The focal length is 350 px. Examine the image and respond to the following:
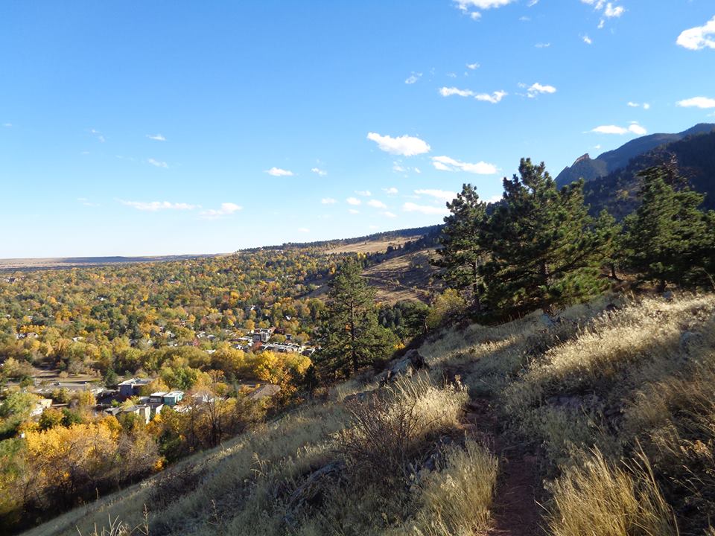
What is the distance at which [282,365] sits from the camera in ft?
259

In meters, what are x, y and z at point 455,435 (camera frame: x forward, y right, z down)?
(4.65, 1.30, 2.24)

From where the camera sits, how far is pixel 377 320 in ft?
111

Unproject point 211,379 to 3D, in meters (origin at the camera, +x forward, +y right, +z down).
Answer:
(77.81, -32.58, 24.79)

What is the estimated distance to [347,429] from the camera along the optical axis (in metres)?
5.55

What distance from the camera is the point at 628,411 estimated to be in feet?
11.1

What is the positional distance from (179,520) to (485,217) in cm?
2270

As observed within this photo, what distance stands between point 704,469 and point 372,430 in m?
2.99

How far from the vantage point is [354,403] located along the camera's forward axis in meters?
5.27

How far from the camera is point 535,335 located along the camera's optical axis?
8227mm

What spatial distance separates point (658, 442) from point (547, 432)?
3.61ft

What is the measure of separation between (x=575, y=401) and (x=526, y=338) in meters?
5.08

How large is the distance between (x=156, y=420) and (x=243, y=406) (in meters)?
29.1

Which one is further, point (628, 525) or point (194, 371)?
point (194, 371)

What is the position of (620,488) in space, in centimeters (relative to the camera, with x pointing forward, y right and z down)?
(234, 176, 148)

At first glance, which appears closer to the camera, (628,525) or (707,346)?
(628,525)

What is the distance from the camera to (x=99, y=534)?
6426 mm

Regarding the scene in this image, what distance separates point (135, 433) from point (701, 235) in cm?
5260

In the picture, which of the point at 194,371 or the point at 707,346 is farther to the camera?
the point at 194,371

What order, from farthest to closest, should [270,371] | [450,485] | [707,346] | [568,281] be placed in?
[270,371] > [568,281] > [707,346] > [450,485]

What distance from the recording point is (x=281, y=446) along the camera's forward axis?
7.01 meters

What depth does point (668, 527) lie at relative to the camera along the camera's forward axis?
2102 millimetres

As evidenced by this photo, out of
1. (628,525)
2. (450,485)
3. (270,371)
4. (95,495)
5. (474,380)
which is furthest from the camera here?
(270,371)
